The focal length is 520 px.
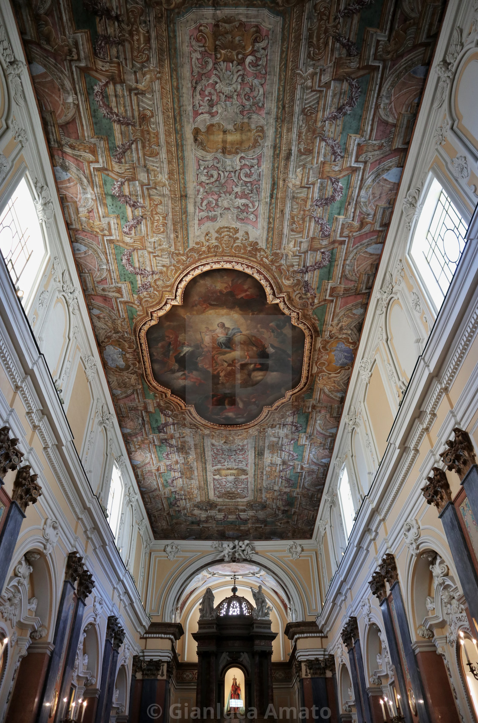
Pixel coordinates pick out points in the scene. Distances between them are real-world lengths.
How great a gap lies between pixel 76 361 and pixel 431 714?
982 cm

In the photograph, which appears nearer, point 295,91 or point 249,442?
point 295,91

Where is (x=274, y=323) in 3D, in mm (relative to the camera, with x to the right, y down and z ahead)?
(919, -991, 13328)

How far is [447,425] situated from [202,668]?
2008 cm

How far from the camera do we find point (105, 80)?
8.93m

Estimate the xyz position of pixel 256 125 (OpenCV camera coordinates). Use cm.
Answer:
(34, -448, 979)

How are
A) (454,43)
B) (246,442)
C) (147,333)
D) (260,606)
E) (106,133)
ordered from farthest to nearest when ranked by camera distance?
(260,606) > (246,442) > (147,333) > (106,133) > (454,43)

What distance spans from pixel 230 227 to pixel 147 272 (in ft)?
7.30

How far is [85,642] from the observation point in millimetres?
13539

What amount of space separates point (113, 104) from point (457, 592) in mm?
10300

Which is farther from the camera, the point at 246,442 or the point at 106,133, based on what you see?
the point at 246,442

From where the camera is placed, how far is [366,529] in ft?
42.1

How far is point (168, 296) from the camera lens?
12.6m

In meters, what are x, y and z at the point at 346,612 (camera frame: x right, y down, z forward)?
(3.29, 7.69, 15.83)

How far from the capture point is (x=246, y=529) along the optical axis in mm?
21938

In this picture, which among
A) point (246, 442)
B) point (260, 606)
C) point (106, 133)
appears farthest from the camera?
point (260, 606)

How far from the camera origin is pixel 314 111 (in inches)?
371

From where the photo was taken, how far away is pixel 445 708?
8891mm

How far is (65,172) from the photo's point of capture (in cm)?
1006

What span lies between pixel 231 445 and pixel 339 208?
29.6 feet

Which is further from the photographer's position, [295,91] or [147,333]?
[147,333]

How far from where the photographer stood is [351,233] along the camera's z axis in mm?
11195

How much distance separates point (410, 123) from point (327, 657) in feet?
58.6
